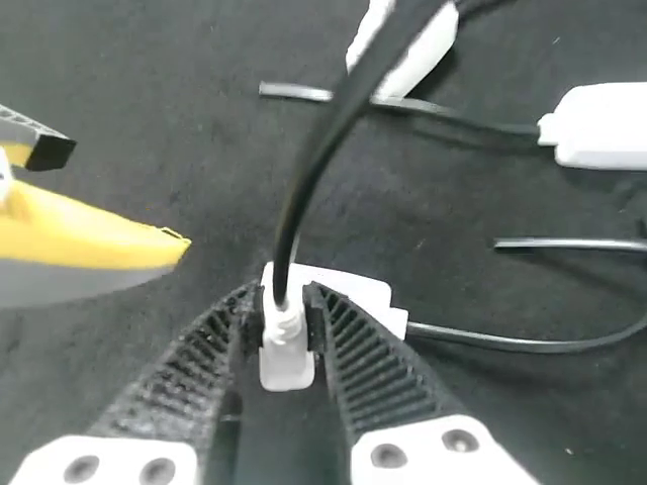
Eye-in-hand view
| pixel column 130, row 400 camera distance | 0.087 metres |
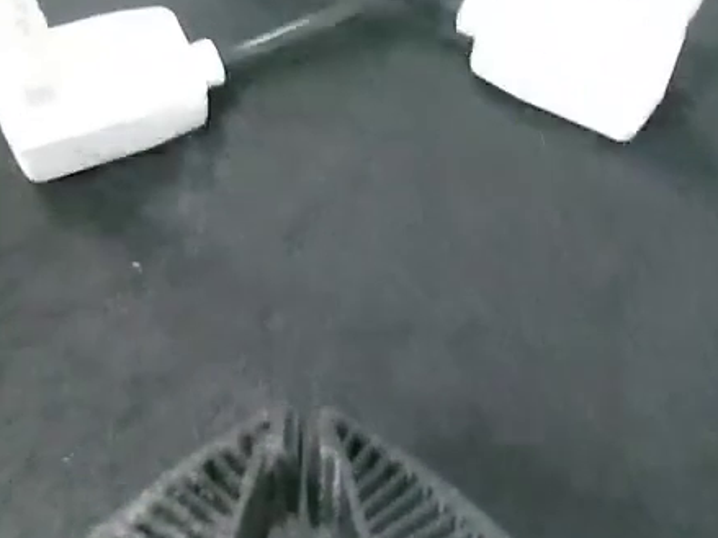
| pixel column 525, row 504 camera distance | 0.157 metres |
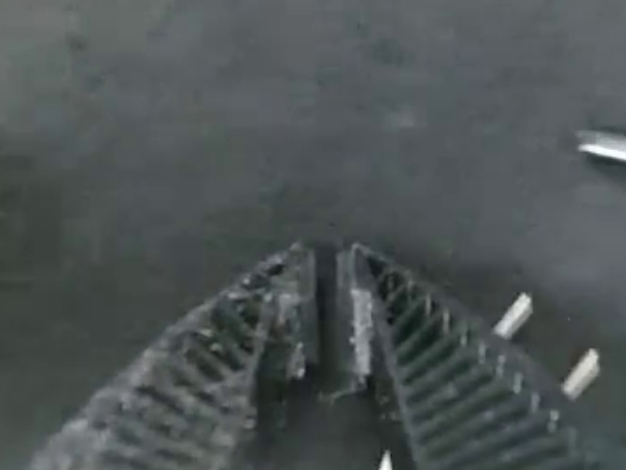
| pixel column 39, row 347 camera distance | 0.130 metres |
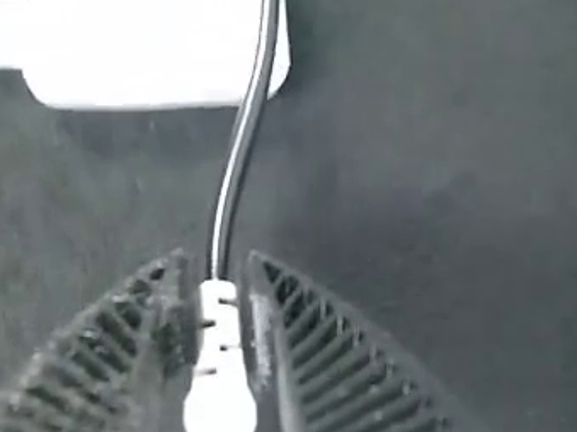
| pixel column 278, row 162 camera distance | 0.164 metres |
